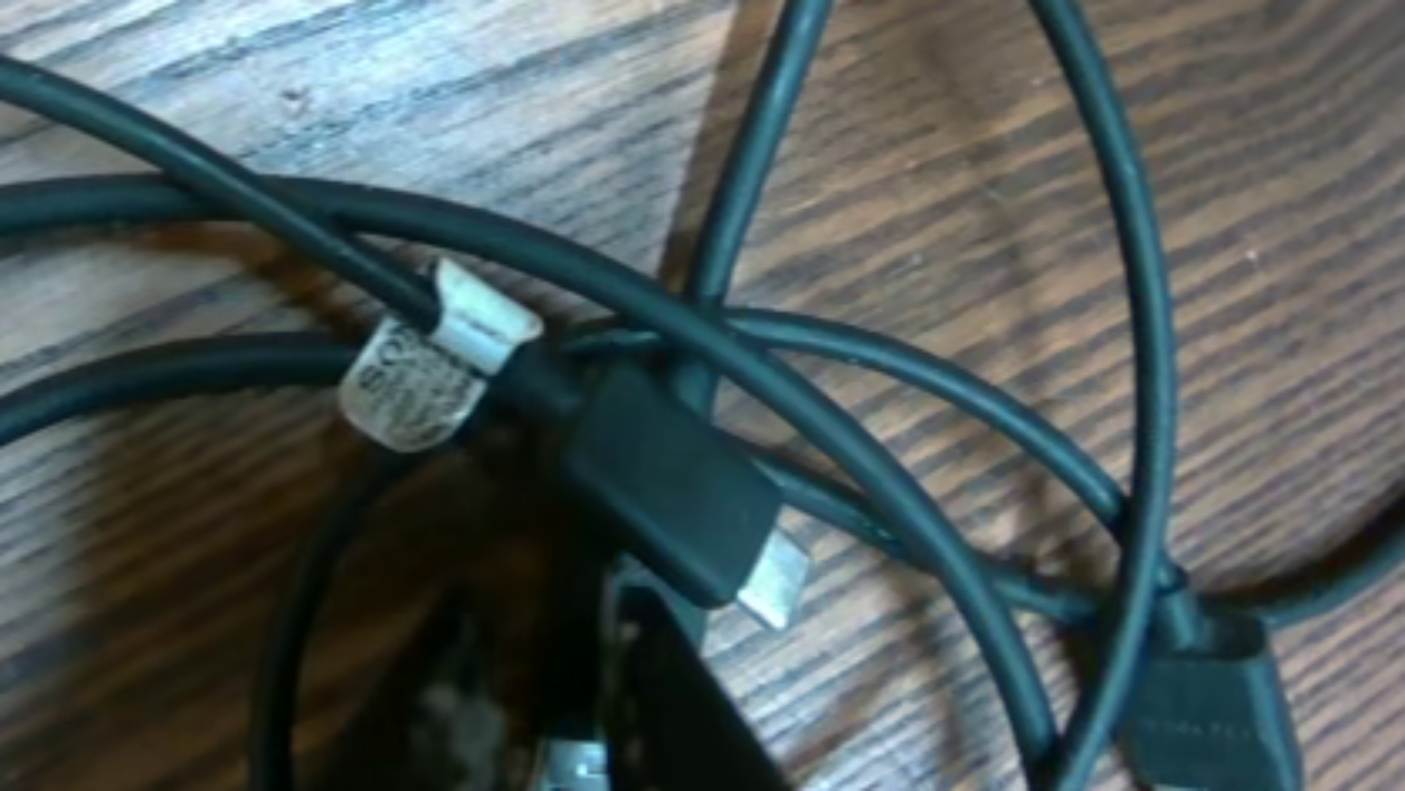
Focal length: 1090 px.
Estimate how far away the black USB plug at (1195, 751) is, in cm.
10.6
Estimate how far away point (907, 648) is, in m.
0.112
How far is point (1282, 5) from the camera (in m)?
0.126
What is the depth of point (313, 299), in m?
0.101
